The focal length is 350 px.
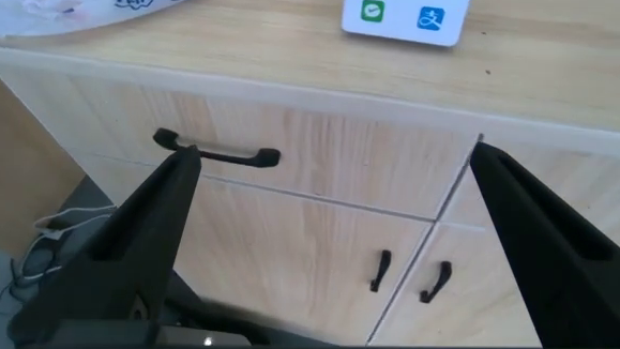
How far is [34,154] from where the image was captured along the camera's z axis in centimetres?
121.3

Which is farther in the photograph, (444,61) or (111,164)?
(111,164)

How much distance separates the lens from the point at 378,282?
570mm

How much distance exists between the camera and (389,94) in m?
0.28

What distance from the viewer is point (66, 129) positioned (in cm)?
40.0

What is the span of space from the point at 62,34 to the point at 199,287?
2.301ft

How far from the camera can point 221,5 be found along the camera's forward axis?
13.60 inches

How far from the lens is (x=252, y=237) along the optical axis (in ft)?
1.82

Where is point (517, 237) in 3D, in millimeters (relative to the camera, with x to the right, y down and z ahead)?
(57, 17, 96)

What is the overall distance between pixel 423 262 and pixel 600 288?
47.3 centimetres

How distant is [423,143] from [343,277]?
1.284ft

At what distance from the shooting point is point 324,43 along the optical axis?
309 mm

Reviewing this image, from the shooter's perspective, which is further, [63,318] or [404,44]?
[404,44]

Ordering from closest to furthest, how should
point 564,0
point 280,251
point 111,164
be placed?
1. point 564,0
2. point 111,164
3. point 280,251

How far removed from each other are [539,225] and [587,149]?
259 mm

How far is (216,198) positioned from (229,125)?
164 millimetres

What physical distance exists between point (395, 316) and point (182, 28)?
0.72 meters

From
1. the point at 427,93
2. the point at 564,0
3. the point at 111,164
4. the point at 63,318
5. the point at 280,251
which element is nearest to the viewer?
the point at 63,318

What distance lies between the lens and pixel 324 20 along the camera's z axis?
1.075 feet

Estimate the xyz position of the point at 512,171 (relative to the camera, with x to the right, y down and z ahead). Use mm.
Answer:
(62, -1, 107)

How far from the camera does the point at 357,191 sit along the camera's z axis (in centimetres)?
39.0

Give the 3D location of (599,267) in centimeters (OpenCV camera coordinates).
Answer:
(6.2, 2.0, 7.4)

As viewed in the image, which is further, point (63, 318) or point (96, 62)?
point (96, 62)
